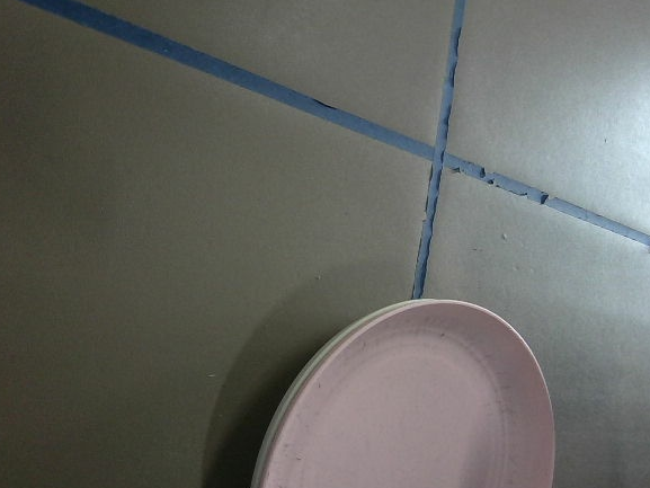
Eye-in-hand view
| the spot at x=291, y=219 depth (from camera) | 31 cm |
| lens-to-spot at x=542, y=383 distance | 36 cm |
| the spot at x=252, y=96 observed depth | 29 cm |
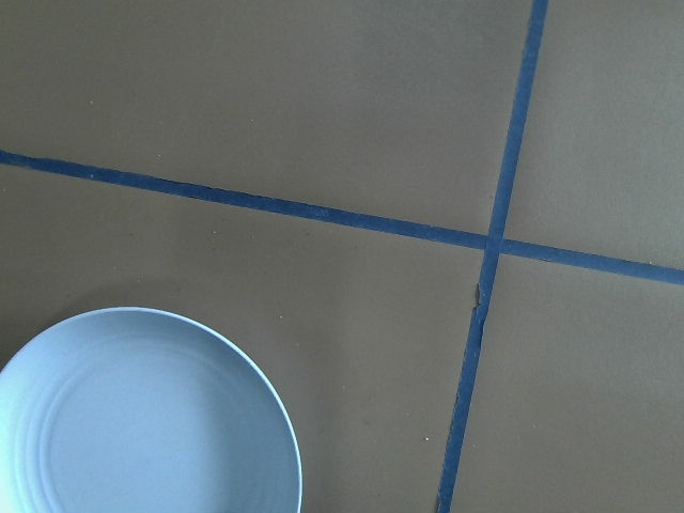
| the spot at x=654, y=89 depth (from camera) | 33 cm |
| lens-to-spot at x=295, y=282 distance | 35 cm |
| the spot at x=432, y=236 observed depth | 34 cm |
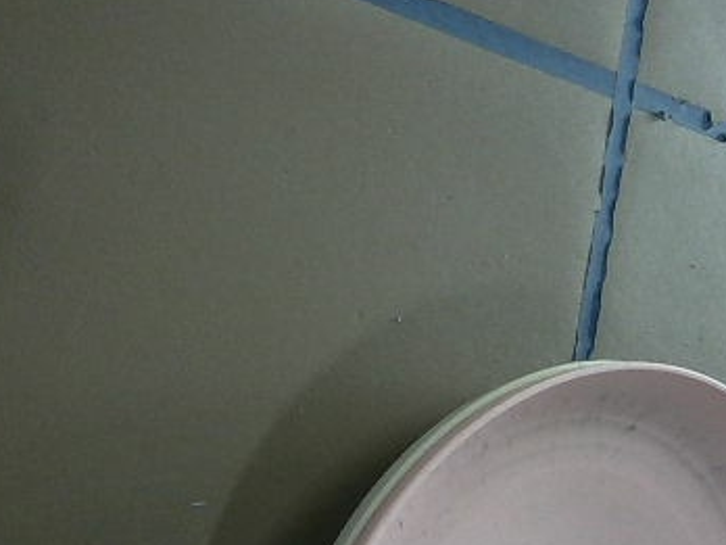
| the spot at x=188, y=174 depth (from camera) | 27 cm |
| lens-to-spot at x=414, y=443 distance | 29 cm |
| the spot at x=307, y=431 observed depth | 29 cm |
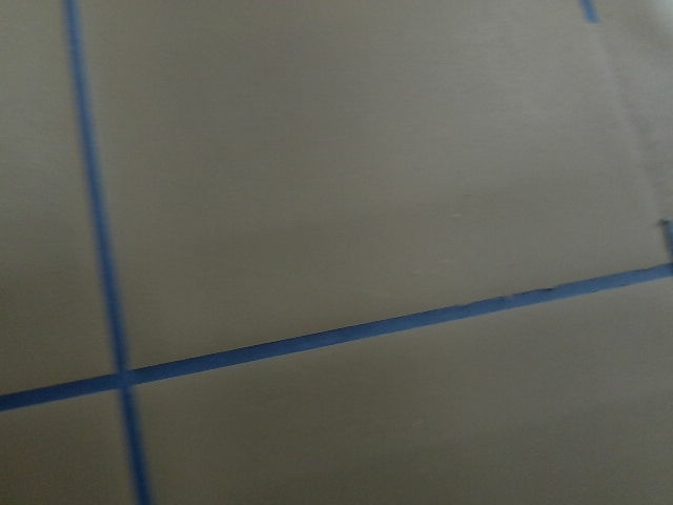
| the spot at x=531, y=342 depth (from camera) | 34 cm |
| lens-to-spot at x=484, y=237 distance | 35 cm |
| the spot at x=650, y=224 observed depth | 36 cm |
